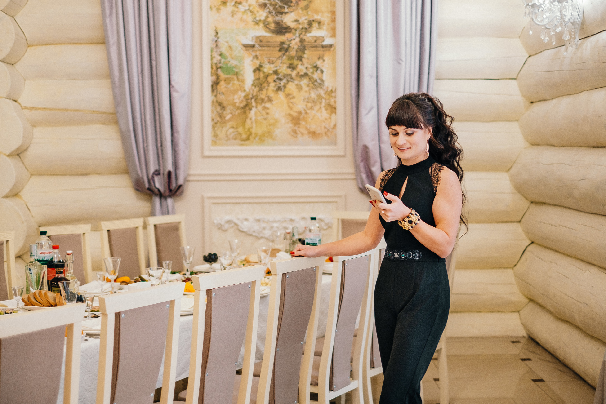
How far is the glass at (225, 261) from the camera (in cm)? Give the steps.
Edge pixels: (225, 251), (225, 269)
Physical span ≈ 10.4 cm
Apparent span = 269 − 251 = 18 px
Focal length ≈ 890 px
Depth = focal length × physical span / apparent span = 890 × 10.4 / 18 = 514.2 cm
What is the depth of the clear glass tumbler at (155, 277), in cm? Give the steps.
Edge pixels: (154, 267), (154, 285)
Physical span ≈ 9.3 cm
Apparent span = 285 − 267 = 18 px
Depth = focal length × physical span / apparent span = 890 × 9.3 / 18 = 459.8 cm
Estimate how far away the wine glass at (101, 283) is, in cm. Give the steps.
Edge pixels: (100, 271), (102, 293)
Physical span ≈ 10.7 cm
Apparent span = √((102 − 100)² + (293 − 271)²) = 22 px
Depth = focal length × physical span / apparent span = 890 × 10.7 / 22 = 432.9 cm
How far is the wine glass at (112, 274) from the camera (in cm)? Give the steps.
Edge pixels: (104, 258), (113, 292)
Physical span ≈ 17.2 cm
Apparent span = √((113 − 104)² + (292 − 258)²) = 35 px
Depth = focal length × physical span / apparent span = 890 × 17.2 / 35 = 437.4 cm
